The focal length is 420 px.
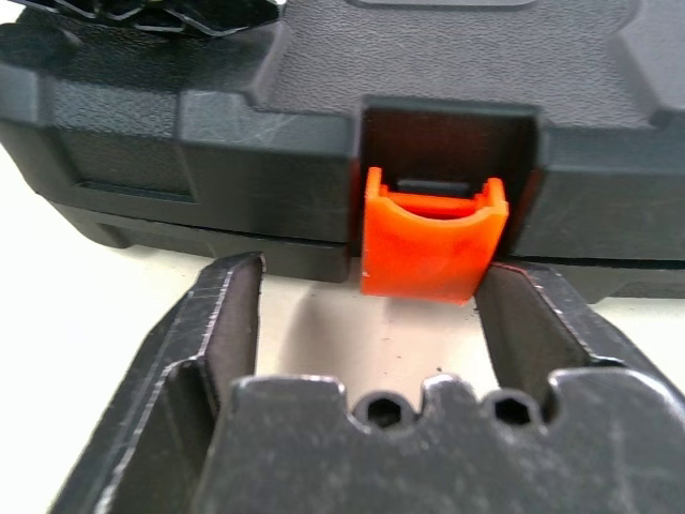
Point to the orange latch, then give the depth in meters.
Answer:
(434, 242), 0.090 meters

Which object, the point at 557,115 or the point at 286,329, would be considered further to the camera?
the point at 286,329

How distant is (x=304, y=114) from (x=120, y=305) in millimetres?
87

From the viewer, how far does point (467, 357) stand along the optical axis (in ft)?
0.408

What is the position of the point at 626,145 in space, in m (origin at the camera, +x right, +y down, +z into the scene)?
(0.056, -0.021, 0.081)

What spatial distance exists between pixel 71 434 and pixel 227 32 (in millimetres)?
109

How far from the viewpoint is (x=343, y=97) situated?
88 millimetres

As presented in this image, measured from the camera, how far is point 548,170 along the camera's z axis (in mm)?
81

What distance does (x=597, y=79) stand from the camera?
0.303ft

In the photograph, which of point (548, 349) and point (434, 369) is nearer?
point (548, 349)

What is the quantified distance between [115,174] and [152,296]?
0.044 m

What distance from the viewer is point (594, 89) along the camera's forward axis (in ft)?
0.294

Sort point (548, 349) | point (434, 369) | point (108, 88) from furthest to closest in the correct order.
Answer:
point (434, 369) → point (108, 88) → point (548, 349)

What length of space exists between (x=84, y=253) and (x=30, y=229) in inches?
0.97

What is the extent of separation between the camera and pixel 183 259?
141 mm

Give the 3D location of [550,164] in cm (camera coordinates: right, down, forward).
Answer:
(4.1, -1.7, 8.1)

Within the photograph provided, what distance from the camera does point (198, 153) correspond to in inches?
3.54

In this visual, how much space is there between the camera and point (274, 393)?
5.6 cm
